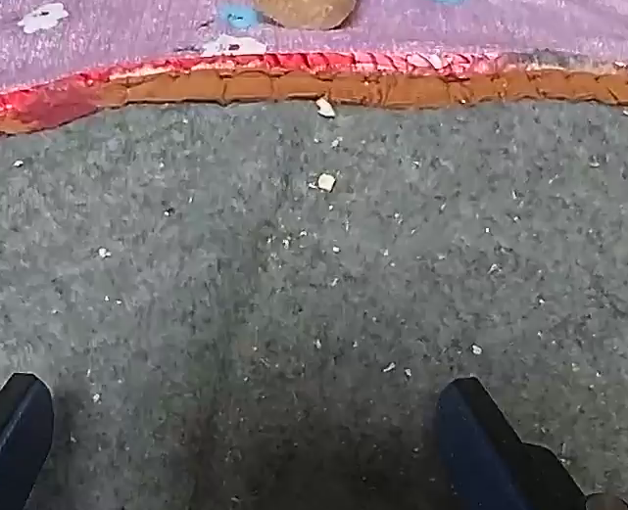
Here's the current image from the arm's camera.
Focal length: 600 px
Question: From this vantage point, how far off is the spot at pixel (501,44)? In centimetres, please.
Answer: 21.6

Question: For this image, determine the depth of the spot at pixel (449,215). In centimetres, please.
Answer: 16.1

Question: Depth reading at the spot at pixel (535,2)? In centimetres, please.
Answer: 24.3

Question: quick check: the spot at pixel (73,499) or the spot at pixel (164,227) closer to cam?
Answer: spot at pixel (73,499)

